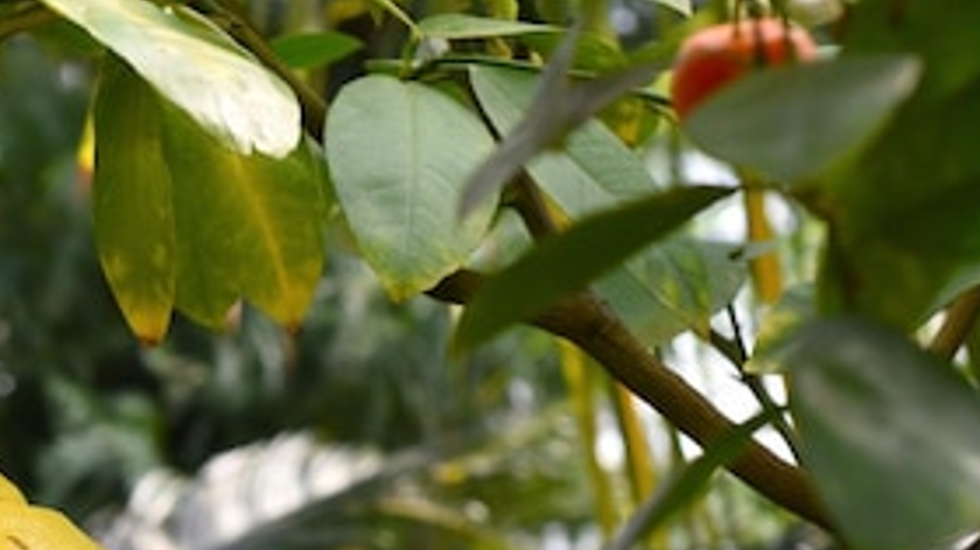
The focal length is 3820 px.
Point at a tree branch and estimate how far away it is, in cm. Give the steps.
Pixel: (659, 390)
Edge pixels: (460, 271), (827, 520)
Apparent span = √((827 − 460)² + (520 − 271)²) = 443 px
Real span ≈ 9.9 cm
Distance = focal length × real span / apparent span = 3820 × 9.9 / 443 = 85.4 cm
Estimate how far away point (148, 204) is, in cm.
93.2
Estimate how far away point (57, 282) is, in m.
2.69
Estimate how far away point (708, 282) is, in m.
0.88
